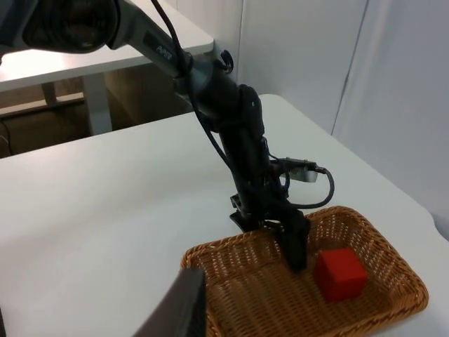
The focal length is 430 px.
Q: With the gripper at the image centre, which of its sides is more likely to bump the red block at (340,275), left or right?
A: right
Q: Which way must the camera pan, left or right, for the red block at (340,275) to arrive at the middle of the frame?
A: right
